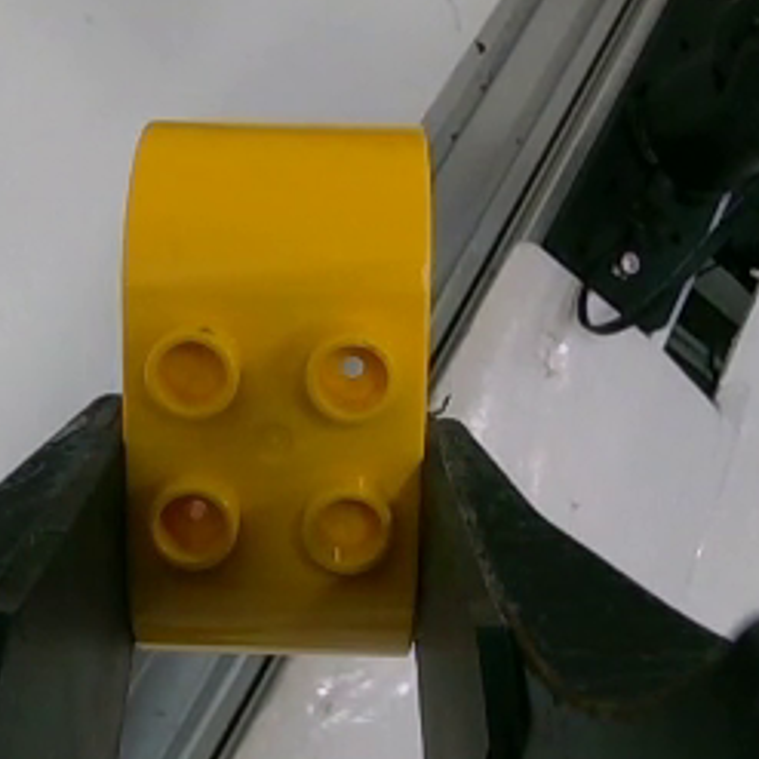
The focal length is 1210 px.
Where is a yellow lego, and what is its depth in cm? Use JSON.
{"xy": [275, 311], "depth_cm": 12.7}
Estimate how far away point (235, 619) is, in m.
0.103
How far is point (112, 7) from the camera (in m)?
0.485
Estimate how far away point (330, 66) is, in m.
0.524
